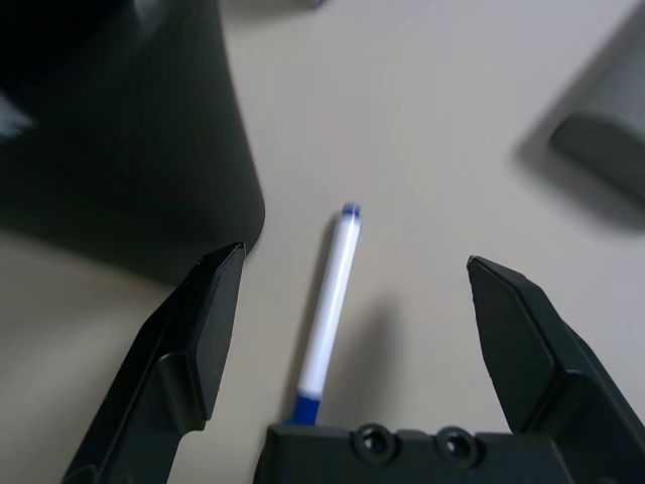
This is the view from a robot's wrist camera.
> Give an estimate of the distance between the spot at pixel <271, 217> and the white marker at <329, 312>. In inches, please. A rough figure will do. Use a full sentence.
As the crow flies, the spot at pixel <271, 217> to the white marker at <329, 312> is 2 inches.
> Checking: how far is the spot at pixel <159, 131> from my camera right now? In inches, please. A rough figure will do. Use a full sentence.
The range from the camera to the spot at pixel <159, 131> is 3 inches.
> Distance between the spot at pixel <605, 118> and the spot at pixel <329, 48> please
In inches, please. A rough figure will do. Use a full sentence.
Measured in 3D, the distance from the spot at pixel <605, 118> to the spot at pixel <329, 48> is 5 inches.
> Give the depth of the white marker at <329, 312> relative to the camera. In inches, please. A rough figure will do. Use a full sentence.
The camera sees the white marker at <329, 312> at a depth of 6 inches.
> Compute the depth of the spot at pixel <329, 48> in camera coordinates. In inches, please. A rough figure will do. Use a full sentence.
Measured from the camera, the spot at pixel <329, 48> is 7 inches away.
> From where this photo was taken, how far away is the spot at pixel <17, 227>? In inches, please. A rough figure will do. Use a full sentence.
The z-distance from the camera to the spot at pixel <17, 227> is 3 inches.
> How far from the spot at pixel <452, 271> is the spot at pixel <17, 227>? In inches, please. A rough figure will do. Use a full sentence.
The spot at pixel <17, 227> and the spot at pixel <452, 271> are 5 inches apart.
